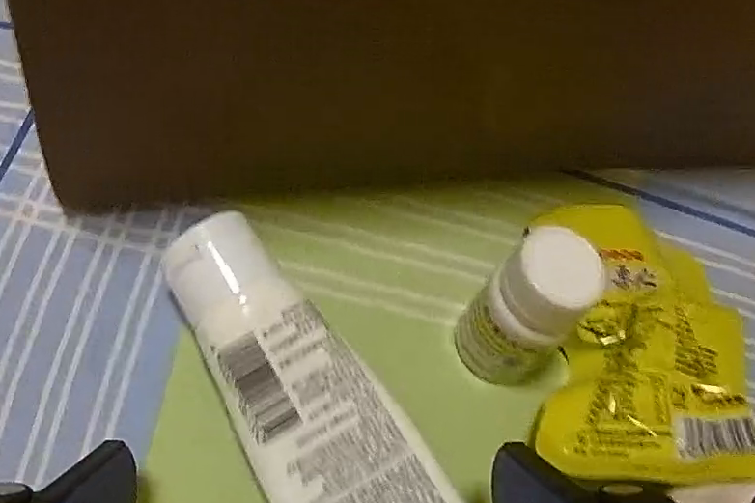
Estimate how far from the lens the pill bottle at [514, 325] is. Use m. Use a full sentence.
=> The range from the camera to the pill bottle at [514, 325] is 0.182 m.
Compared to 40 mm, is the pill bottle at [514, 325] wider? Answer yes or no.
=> no
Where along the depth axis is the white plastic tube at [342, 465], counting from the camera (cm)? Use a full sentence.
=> In this image, the depth of the white plastic tube at [342, 465] is roughly 17.2 cm.
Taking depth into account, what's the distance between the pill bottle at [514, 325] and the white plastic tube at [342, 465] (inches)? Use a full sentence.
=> distance from the pill bottle at [514, 325] to the white plastic tube at [342, 465] is roughly 2.2 in
